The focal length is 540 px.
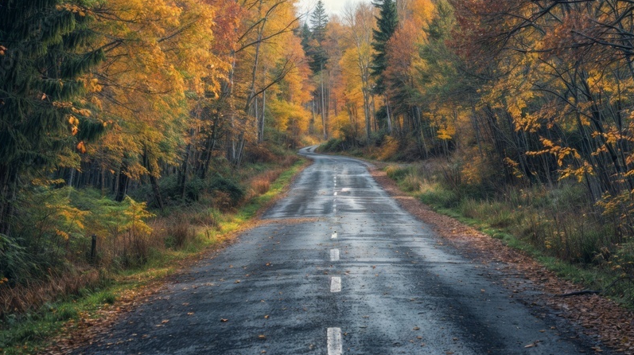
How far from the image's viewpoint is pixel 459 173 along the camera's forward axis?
24.4 metres

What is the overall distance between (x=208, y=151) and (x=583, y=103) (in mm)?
16351

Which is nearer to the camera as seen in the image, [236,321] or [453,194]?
[236,321]

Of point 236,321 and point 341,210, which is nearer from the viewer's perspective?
point 236,321

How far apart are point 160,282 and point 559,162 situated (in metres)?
8.72

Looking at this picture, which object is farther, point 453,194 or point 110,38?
point 453,194

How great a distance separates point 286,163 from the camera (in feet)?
163

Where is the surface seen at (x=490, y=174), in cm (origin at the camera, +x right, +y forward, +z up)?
(729, 2228, 12)

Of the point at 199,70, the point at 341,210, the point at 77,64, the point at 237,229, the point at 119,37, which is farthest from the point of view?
the point at 341,210

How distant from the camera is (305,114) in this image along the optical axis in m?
66.0

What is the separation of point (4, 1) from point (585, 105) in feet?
37.8

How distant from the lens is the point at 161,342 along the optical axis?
255 inches

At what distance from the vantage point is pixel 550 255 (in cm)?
1134

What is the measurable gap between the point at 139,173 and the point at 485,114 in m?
13.5

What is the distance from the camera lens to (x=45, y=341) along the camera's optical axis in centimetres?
676

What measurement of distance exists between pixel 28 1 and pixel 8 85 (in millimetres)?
1508

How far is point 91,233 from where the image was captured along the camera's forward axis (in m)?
13.2

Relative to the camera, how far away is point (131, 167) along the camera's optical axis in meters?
16.0

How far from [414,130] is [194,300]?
4294 centimetres

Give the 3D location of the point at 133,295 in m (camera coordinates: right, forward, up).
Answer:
(-3.11, 9.28, -2.00)

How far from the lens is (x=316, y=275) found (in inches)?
390

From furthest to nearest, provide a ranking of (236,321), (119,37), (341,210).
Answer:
(341,210)
(119,37)
(236,321)

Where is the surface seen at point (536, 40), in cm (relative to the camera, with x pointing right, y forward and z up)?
(593, 1419, 368)
